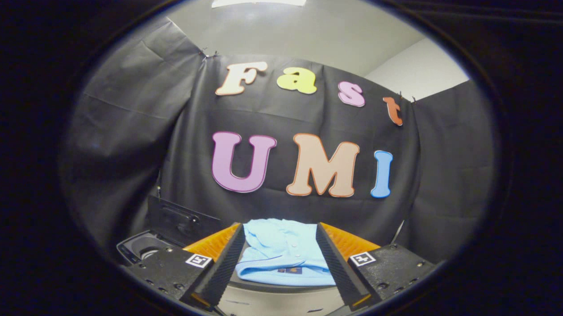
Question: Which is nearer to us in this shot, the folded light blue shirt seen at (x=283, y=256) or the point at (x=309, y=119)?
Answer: The folded light blue shirt seen at (x=283, y=256).

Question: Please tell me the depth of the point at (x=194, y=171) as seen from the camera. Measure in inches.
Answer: Roughly 24.5 in.

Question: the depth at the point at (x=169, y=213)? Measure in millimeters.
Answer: Roughly 370 mm.

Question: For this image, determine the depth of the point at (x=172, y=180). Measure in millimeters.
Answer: Roughly 585 mm.

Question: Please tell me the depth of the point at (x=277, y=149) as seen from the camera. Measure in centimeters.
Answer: Roughly 61.9 cm.

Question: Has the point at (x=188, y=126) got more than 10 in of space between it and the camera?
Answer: Yes.

